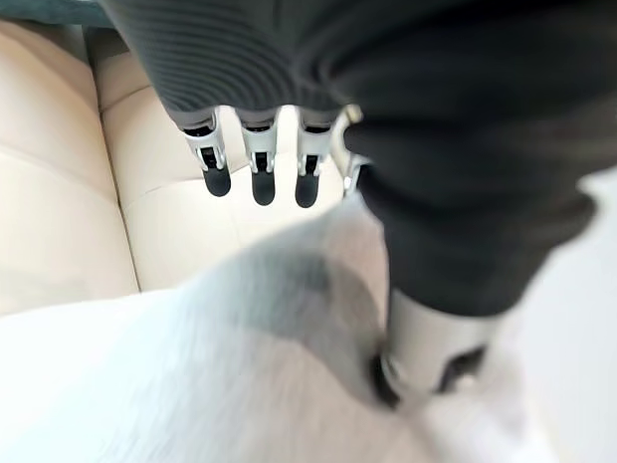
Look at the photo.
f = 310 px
The distance between the lens and the point at column 398, row 298 is 7.8cm.
In this image, the depth of the point at column 201, row 205 is roughly 45.4cm.
Measured point to point, the point at column 399, row 446 and the point at column 201, row 205 are 42.1cm apart.
The scene depth at the point at column 399, row 446 is 8.6cm.
The camera is separated from the point at column 395, row 289 by 7.8cm.
